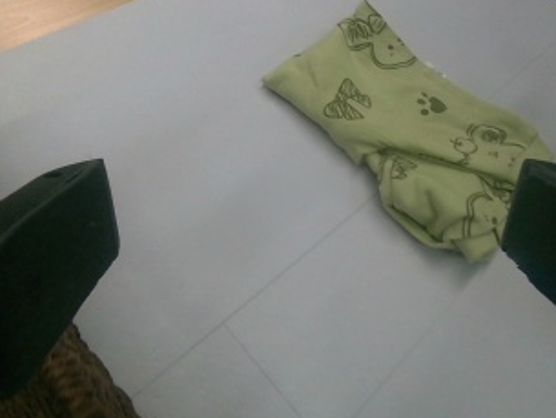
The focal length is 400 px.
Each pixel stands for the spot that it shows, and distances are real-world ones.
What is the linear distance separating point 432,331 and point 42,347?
0.245 m

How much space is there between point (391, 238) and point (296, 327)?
3.83 inches

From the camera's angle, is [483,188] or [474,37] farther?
[474,37]

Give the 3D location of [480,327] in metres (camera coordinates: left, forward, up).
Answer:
(-0.136, 0.263, -0.080)

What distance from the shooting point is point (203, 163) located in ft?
0.990

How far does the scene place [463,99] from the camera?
33.6cm

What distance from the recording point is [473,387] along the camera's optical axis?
0.799 ft

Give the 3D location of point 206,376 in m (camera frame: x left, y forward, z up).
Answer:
(0.041, 0.229, -0.097)

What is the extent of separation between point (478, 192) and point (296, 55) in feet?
0.618

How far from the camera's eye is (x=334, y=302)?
260mm

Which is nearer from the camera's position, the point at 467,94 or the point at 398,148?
the point at 398,148

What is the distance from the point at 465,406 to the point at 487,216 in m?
0.120

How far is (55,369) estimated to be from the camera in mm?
122

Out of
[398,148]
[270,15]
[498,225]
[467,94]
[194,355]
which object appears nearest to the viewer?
[194,355]

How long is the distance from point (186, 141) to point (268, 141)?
6.5 centimetres

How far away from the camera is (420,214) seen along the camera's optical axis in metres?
0.275

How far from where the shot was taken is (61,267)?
0.070 m

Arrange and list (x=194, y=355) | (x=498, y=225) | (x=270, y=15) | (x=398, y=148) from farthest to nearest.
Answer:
(x=270, y=15)
(x=398, y=148)
(x=498, y=225)
(x=194, y=355)

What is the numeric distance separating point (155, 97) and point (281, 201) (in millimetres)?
140

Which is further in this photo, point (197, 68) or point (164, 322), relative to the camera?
point (197, 68)

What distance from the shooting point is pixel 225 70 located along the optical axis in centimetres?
35.3

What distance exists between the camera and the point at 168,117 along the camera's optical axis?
32.0 centimetres

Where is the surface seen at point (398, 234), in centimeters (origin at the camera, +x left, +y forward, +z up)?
(-8.9, 29.1, -1.9)
